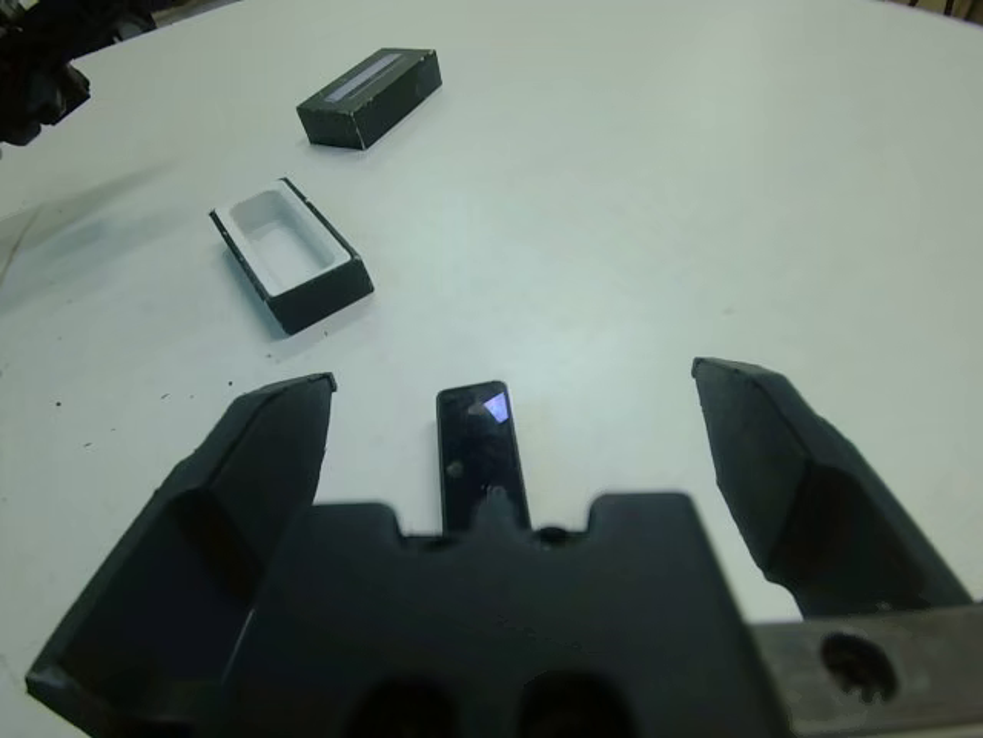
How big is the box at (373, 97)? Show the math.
True size ~ 12.3 cm
Endpoints: (310, 141), (435, 55)
Size in the image = sqrt((435 - 310)**2 + (141 - 55)**2) = 152 px
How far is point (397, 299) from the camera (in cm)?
23.4
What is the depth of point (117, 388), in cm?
21.7
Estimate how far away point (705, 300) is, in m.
0.210
